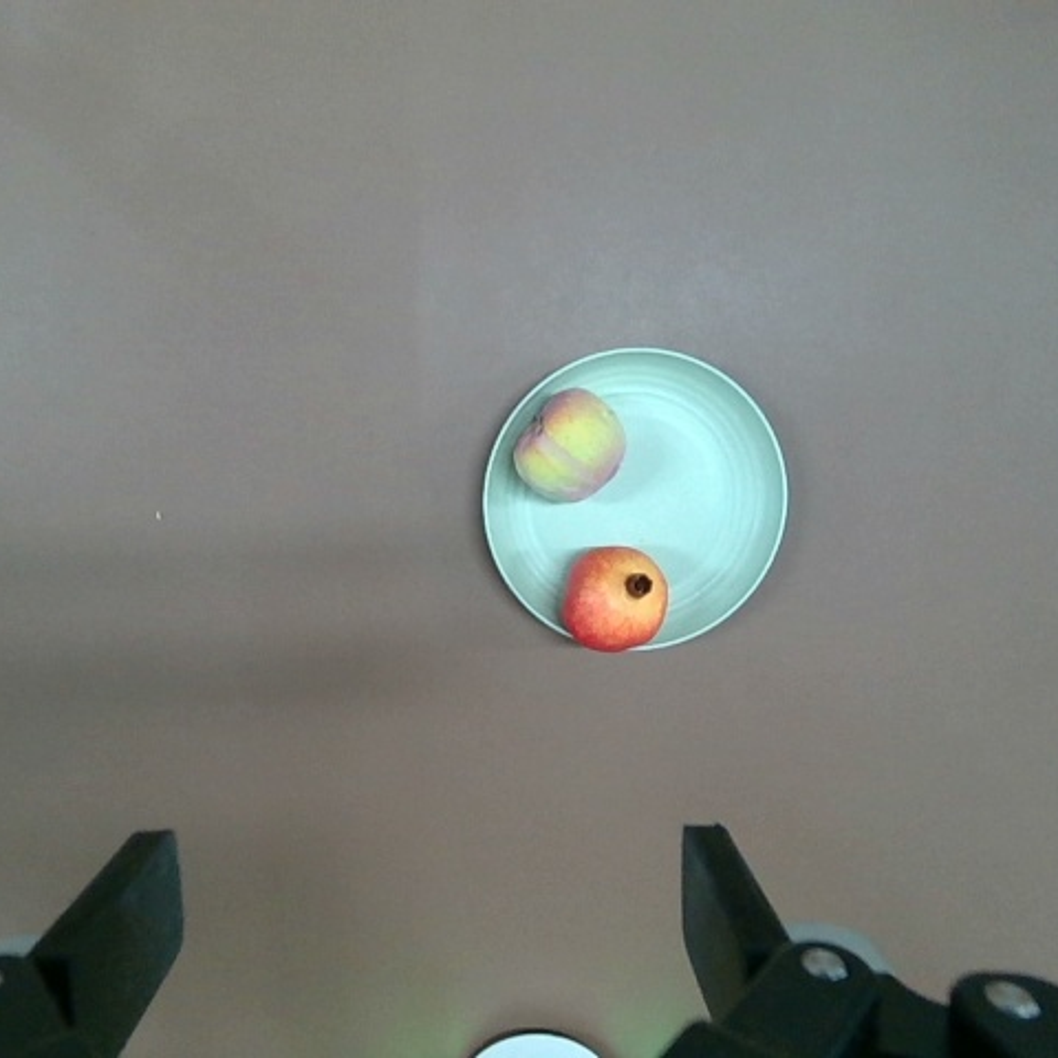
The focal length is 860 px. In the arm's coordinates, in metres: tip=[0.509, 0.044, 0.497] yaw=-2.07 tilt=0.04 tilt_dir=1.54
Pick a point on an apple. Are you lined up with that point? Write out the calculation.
Apple: pixel (618, 589)
Going straight down, the gripper lands at: (492, 525)
Offset right in the image ~ 0.088 m
Offset up in the image ~ -0.040 m
Image right, in the arm's axes = (cos(yaw), sin(yaw)) = (cos(-2.07), sin(-2.07)) = (-0.479, -0.878)
Image up, in the arm's axes = (-sin(yaw), cos(yaw)) = (0.878, -0.479)
Move = offset right * image right + offset up * image up = 0.088 * (-0.479, -0.878) + (-0.040) * (0.878, -0.479) = (-0.077, -0.058) m
New position = tip + move = (0.509, 0.044) + (-0.077, -0.058) = (0.432, -0.014) m
Length of the move = sqrt((-0.077)**2 + (-0.058)**2) = 0.096 m
Lined up (within 0.02 m)? 0.096 >= 0.02, so no
